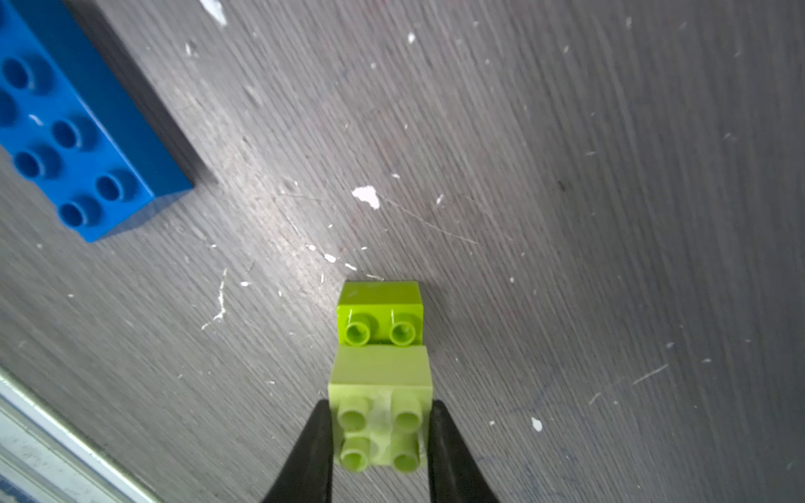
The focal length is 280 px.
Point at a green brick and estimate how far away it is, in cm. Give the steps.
Location: (378, 306)
Endpoints: (337, 314), (423, 313)
Size in the image = √((423 − 337)² + (314 − 313)²) = 86 px
Physical size ≈ 3.0 cm
Distance = focal length × physical size / size in the image = 280 × 3.0 / 86 = 9.8 cm
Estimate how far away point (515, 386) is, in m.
0.135
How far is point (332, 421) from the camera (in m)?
0.087
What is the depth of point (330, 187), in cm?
10.6
